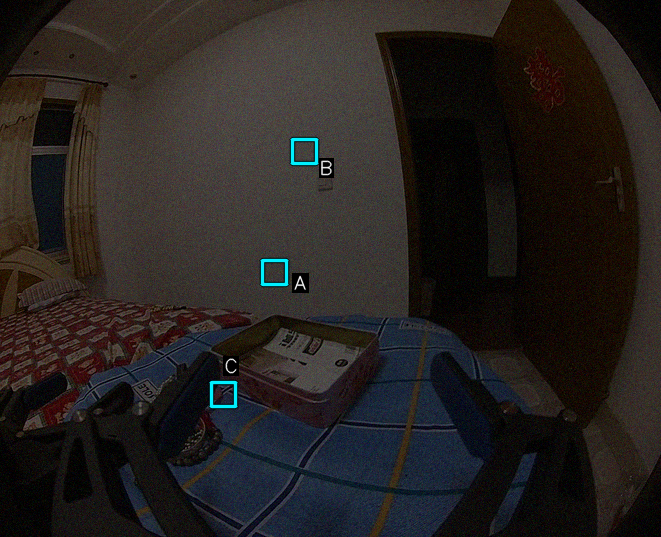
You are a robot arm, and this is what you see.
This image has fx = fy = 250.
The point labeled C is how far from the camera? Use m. 0.29
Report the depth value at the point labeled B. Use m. 1.33
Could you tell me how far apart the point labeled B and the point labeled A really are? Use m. 0.76
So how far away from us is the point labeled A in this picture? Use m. 1.56
